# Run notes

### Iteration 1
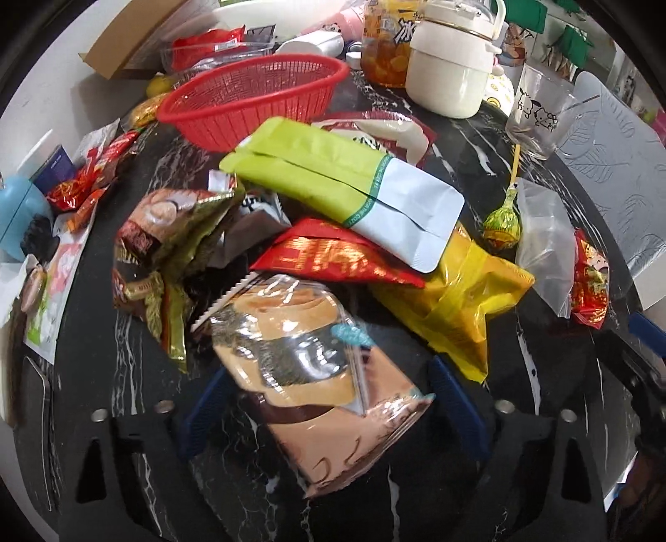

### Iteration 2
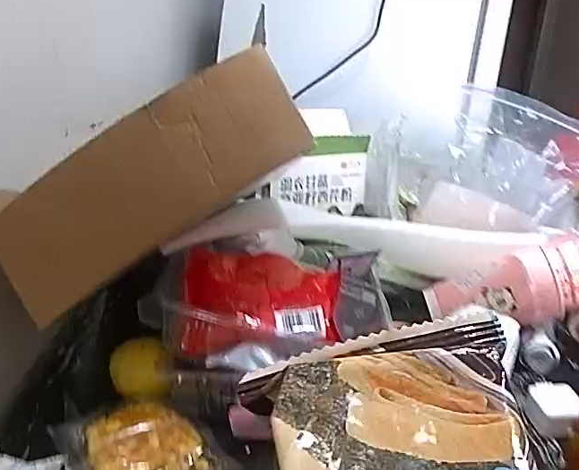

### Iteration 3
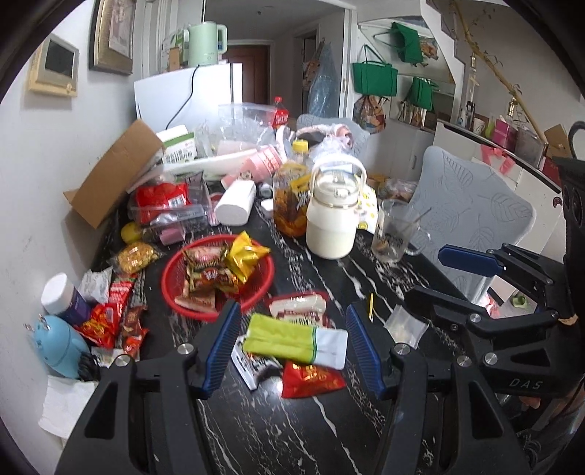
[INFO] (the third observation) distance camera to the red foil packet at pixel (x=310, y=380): 238 mm
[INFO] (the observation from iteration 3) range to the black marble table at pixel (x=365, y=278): 405 mm
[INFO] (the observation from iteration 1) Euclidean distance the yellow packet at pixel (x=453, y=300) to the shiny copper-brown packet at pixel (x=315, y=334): 59 mm
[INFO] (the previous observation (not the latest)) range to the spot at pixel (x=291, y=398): 118 mm
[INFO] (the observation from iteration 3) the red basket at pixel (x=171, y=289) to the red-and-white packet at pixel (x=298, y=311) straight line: 197 mm
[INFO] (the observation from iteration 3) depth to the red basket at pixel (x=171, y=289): 310 mm
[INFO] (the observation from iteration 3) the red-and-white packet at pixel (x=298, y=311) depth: 297 mm
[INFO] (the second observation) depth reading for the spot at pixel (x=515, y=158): 591 mm
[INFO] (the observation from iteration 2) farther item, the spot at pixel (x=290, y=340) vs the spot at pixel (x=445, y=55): The spot at pixel (x=445, y=55)
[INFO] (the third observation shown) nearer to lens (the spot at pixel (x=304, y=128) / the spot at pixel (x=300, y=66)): The spot at pixel (x=304, y=128)
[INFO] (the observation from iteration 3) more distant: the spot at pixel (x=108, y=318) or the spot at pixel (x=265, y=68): The spot at pixel (x=265, y=68)
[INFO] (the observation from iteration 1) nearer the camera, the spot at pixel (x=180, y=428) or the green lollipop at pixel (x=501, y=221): The spot at pixel (x=180, y=428)
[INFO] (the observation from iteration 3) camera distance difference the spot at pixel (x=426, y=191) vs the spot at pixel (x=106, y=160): 341 mm
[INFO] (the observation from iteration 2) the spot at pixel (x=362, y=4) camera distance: 911 mm
